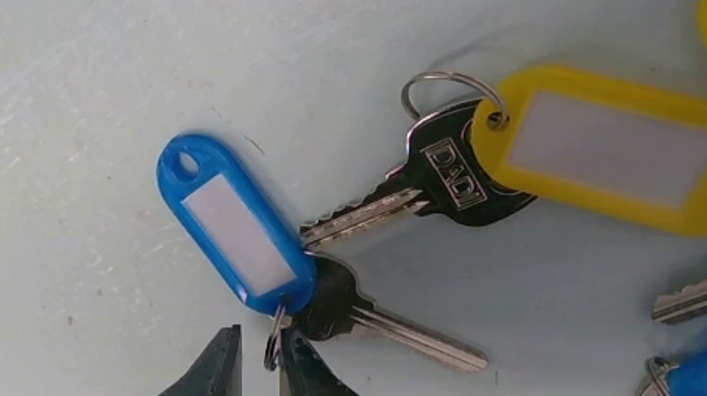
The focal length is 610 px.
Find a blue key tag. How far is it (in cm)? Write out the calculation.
Pixel: (211, 192)
Opposite edges: (170, 142), (300, 308)
Span in the image = sqrt((300 - 170)^2 + (308 - 142)^2) = 211 px
Actual span: about 4.9 cm
Distance from the camera = focal length * actual span / span in the image = 610 * 4.9 / 211 = 14.2 cm
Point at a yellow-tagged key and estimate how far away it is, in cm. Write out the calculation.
Pixel: (657, 158)
Opposite edges: (604, 212), (635, 85)
Span in the image = sqrt((635 - 604)^2 + (212 - 85)^2) = 131 px
Actual span: about 2.2 cm
Distance from the camera = focal length * actual span / span in the image = 610 * 2.2 / 131 = 10.2 cm
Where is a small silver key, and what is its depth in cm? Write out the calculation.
Pixel: (339, 309)
Opposite edges: (314, 296), (486, 358)
Span in the image = sqrt((486 - 314)^2 + (358 - 296)^2) = 183 px
Actual span: about 4.2 cm
Distance from the camera = focal length * actual span / span in the image = 610 * 4.2 / 183 = 14.0 cm
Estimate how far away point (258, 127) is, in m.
0.130
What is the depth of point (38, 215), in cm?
17.2
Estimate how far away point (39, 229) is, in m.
0.175
